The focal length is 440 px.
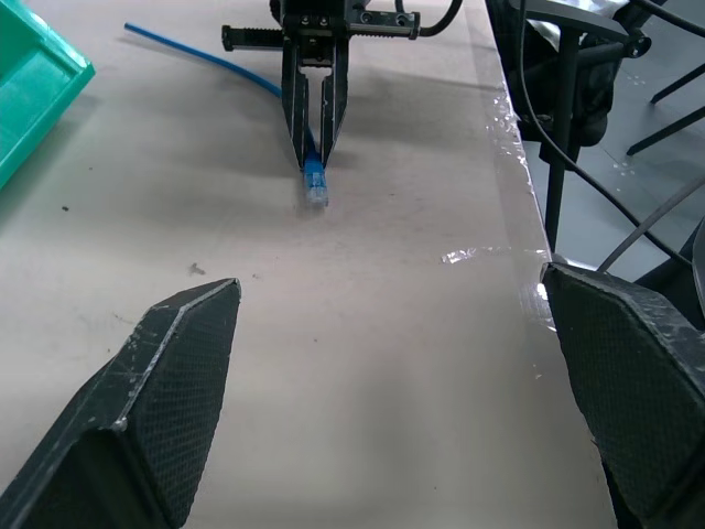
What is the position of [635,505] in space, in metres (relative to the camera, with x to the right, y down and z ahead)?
(0.045, 0.038, 0.068)

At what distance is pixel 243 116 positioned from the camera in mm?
251

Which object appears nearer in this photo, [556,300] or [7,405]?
[556,300]

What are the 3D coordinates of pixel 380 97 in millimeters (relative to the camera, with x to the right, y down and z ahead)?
(18, -107, 274)

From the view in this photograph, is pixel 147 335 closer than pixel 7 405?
Yes

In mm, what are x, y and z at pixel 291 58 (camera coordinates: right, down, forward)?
(-34, -114, 238)

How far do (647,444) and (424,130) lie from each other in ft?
0.720

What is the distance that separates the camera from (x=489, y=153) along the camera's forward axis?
0.249m

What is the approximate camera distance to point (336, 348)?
0.166 m

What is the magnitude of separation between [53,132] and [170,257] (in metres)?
0.118

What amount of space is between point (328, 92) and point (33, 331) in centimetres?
17.6

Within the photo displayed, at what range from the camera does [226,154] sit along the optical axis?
0.230m

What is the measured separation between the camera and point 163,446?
0.209 ft

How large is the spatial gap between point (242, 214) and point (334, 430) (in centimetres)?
11.0

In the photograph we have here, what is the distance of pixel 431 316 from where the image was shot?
0.177m

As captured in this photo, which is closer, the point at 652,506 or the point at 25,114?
the point at 652,506

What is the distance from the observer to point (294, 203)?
0.697 feet

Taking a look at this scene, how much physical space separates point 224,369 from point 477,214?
163 millimetres

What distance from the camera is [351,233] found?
0.203m

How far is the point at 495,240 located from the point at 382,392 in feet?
0.316

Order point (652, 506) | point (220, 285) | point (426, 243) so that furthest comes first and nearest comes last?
1. point (426, 243)
2. point (220, 285)
3. point (652, 506)

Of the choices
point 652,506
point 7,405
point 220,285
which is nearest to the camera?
point 652,506

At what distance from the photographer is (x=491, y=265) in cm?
19.7
